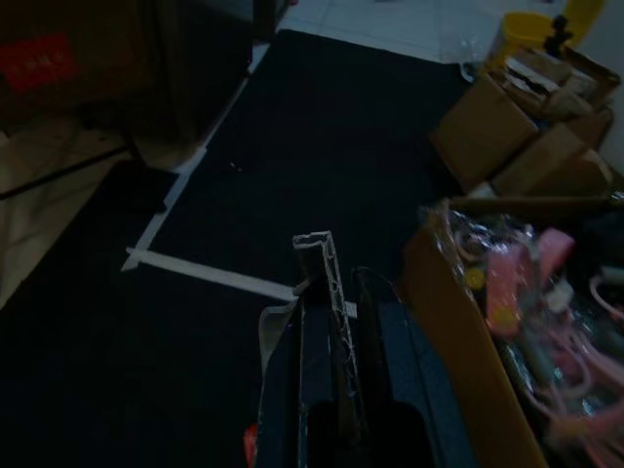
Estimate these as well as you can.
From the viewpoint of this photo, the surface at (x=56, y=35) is 22.3 inches away.
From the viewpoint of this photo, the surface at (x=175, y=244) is 37.9 inches away.
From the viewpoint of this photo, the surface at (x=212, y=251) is 37.7 inches away.
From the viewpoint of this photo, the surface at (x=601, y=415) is 18.6 inches away.
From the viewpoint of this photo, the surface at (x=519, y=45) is 52.0 inches away.
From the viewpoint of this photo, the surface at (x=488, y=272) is 22.4 inches away.
